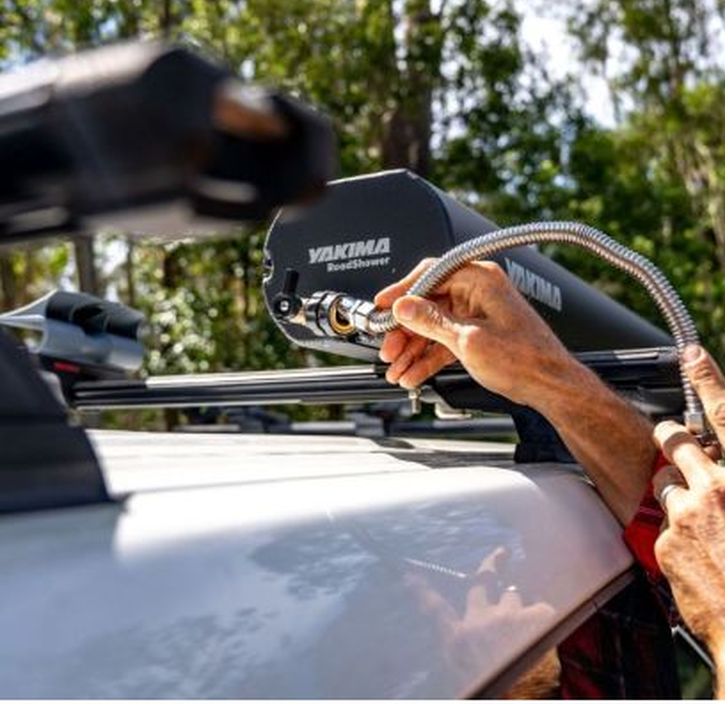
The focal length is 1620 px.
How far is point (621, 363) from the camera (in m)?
1.565
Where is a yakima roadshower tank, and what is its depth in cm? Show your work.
Position in the image: (397, 242)
Edges: (269, 239), (670, 338)
Apparent span = sqrt((670 - 269)**2 + (338 - 239)**2) = 413 px
True span ~ 46.6 cm
Depth = focal length * true span / apparent span = 1620 * 46.6 / 413 = 182.8 cm
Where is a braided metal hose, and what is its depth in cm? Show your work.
Position in the image: (578, 239)
Edges: (446, 253), (692, 320)
Apparent span = sqrt((692 - 446)**2 + (320 - 253)**2) = 255 px
True span ~ 23.3 cm
Depth = focal length * true span / apparent span = 1620 * 23.3 / 255 = 148.0 cm
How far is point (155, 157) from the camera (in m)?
0.793
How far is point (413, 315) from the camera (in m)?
1.522
